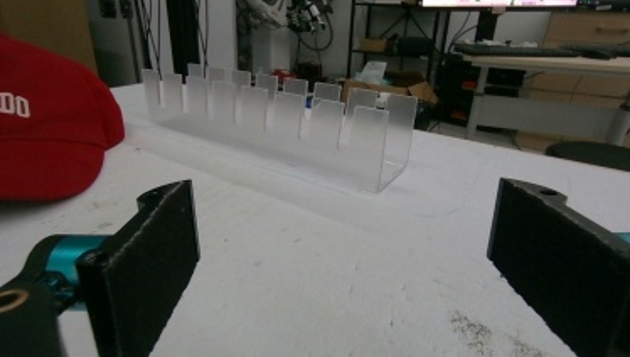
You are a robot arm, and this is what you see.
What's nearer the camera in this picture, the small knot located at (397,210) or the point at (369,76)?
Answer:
I can't find the small knot in this picture.
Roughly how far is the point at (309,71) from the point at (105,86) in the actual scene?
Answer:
roughly 10.0 feet
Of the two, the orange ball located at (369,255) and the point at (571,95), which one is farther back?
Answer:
I can't answer that: there isn't an orange ball in the photo.
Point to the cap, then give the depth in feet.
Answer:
(19,117), 0.9 feet
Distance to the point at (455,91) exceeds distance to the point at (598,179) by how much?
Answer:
by 7.9 feet
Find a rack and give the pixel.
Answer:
(285,127)
